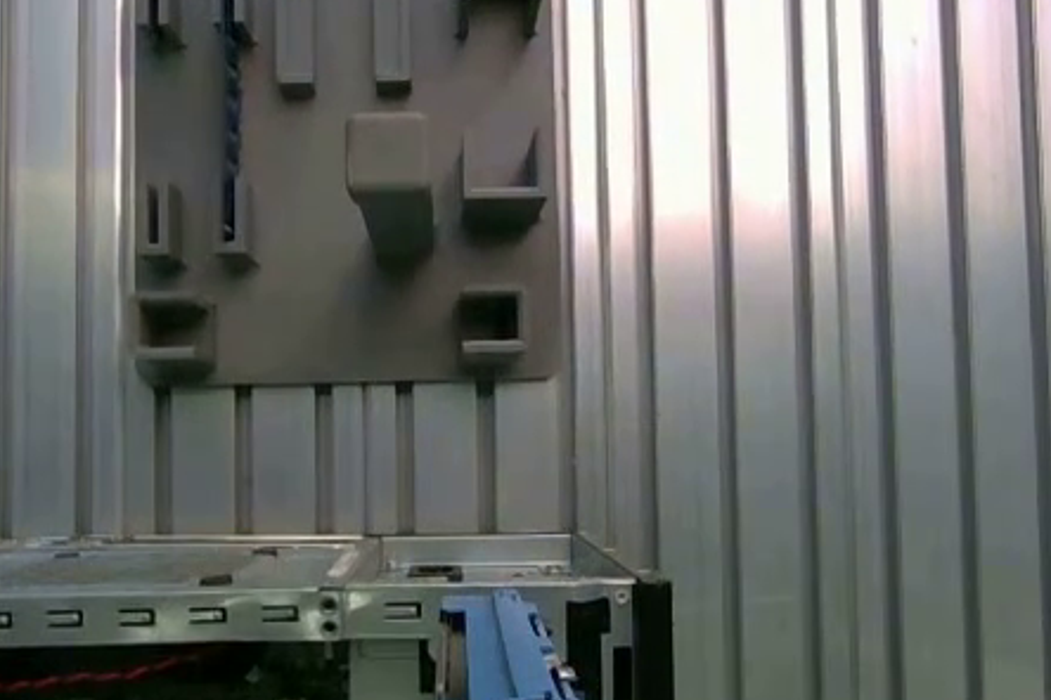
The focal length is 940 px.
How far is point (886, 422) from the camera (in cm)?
46.1
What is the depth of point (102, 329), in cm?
46.0
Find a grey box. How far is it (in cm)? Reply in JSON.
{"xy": [266, 263], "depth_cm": 45.6}
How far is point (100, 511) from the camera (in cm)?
45.6
